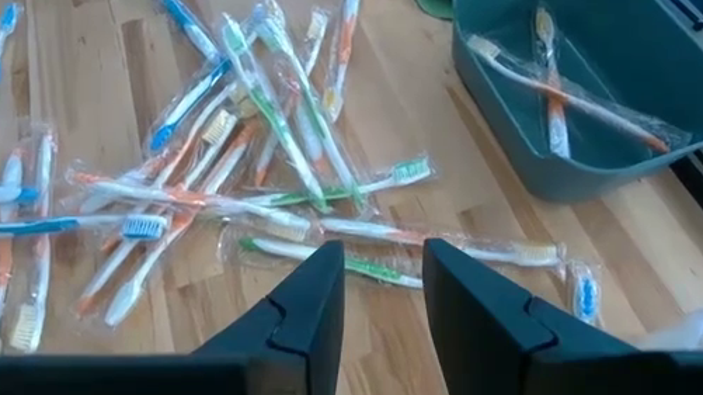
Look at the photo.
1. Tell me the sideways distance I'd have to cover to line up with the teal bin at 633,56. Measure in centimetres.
22.3 centimetres to the right
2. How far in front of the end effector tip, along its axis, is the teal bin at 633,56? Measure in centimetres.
about 28.3 centimetres
